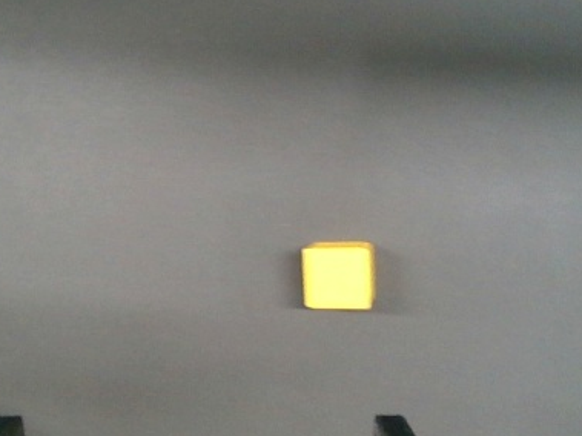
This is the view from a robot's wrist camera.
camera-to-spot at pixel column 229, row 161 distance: 21.1 inches.
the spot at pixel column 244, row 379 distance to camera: 21.6 inches.
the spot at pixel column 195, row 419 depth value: 21.8 inches.
